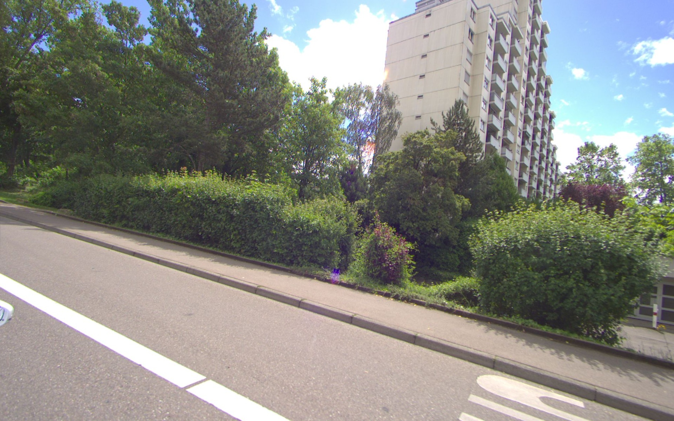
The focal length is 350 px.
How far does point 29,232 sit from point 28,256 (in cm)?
413

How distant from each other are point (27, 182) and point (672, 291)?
146 feet

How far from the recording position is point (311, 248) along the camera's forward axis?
8730 millimetres

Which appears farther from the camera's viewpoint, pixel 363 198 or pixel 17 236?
pixel 363 198

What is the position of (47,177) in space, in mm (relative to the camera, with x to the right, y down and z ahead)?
(-24458, -3428, 29123)

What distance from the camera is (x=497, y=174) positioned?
28881 millimetres

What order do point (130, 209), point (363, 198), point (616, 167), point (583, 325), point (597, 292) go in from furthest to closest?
point (616, 167) > point (363, 198) > point (130, 209) > point (583, 325) > point (597, 292)

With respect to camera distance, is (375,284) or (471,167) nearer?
(375,284)

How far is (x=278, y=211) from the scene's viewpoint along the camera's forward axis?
9.17 m

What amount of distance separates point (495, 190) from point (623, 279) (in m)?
29.2

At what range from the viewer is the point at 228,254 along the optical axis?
9443 mm

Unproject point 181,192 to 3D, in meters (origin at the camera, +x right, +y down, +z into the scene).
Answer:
(-4.96, -0.84, 10.94)

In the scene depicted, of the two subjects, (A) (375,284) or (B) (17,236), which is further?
(B) (17,236)

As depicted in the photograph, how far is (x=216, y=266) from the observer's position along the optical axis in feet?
25.4

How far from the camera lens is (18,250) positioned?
7.19 metres

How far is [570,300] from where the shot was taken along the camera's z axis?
18.6 ft

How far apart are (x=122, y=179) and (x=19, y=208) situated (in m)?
4.96

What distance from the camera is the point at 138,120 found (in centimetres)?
1486

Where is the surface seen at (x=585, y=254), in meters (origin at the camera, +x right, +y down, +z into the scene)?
(4.00, 0.53, 5.61)

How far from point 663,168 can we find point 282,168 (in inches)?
2579

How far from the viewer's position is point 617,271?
5.57m

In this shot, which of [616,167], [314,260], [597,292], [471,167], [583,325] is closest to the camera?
[597,292]

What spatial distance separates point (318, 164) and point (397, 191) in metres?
6.17
